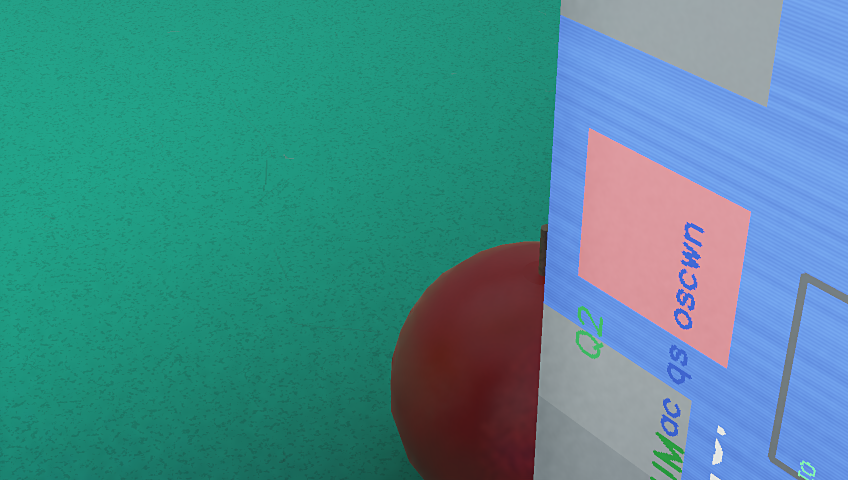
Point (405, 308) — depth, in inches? 13.4 in
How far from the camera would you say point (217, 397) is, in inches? 12.2 in
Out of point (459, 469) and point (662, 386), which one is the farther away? Point (459, 469)
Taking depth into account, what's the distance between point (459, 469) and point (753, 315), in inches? 4.2 in
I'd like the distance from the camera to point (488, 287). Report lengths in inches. 10.0 in
